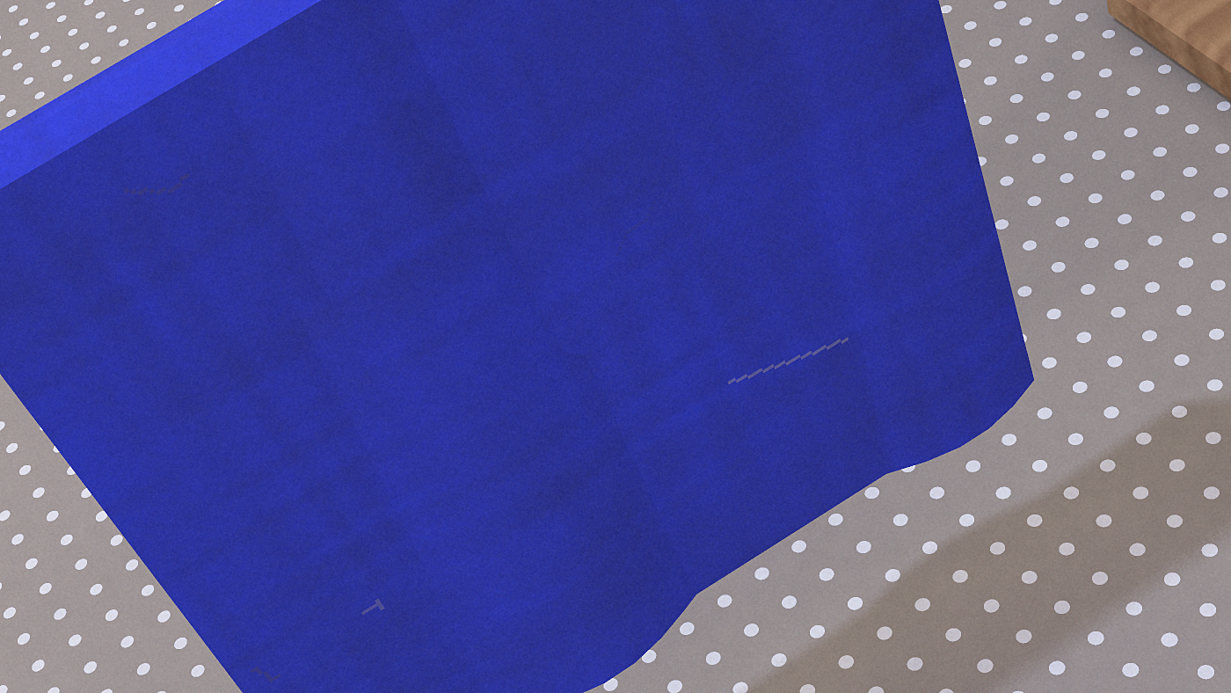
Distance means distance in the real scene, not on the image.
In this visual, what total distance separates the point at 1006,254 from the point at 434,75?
0.18m

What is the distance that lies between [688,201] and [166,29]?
0.960ft

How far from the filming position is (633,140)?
0.940 feet

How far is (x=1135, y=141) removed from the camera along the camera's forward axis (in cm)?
43.0

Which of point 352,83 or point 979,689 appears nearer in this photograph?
point 352,83

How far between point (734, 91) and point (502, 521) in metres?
0.07

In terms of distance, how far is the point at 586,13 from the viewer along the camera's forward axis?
272 mm

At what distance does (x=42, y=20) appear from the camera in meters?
0.57

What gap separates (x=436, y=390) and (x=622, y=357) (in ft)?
0.10

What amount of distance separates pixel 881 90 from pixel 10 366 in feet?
0.42

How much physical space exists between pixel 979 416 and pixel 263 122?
5.64 inches

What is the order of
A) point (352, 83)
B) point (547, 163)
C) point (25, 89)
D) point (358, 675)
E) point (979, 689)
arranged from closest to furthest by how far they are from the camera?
1. point (352, 83)
2. point (547, 163)
3. point (358, 675)
4. point (979, 689)
5. point (25, 89)

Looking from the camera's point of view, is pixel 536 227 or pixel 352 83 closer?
pixel 352 83

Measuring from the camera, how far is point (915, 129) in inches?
12.14

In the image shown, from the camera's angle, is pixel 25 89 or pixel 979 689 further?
pixel 25 89

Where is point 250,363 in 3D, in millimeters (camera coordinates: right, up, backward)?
(-48, -2, -277)

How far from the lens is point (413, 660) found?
0.32m

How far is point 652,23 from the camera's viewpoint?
0.28 meters

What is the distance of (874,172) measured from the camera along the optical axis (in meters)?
0.31

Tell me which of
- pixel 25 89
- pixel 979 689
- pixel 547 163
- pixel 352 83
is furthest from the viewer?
pixel 25 89

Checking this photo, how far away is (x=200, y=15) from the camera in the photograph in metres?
0.26

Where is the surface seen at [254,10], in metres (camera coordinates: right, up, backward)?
(-0.044, 0.041, -0.253)

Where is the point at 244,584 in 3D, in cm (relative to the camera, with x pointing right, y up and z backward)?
(-5.3, -3.4, -29.8)
